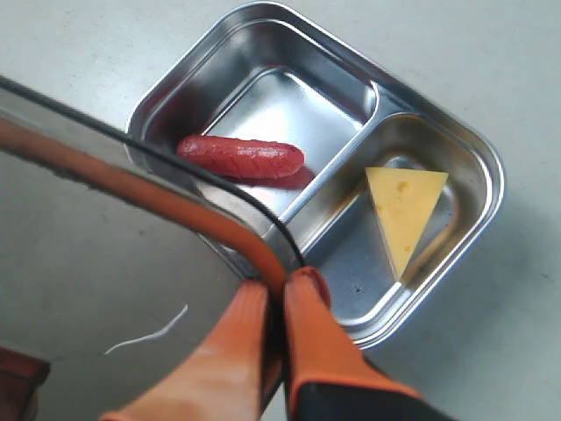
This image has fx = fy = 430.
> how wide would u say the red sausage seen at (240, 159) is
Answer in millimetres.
Approximately 28 millimetres
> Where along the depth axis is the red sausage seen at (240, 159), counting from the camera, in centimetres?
Approximately 31 centimetres
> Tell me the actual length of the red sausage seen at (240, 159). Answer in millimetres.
Approximately 94 millimetres
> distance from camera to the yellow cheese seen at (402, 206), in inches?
Approximately 11 inches
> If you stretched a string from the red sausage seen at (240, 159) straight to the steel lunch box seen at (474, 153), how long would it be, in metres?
Approximately 0.15 metres
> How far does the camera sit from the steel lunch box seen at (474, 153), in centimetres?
Approximately 25 centimetres
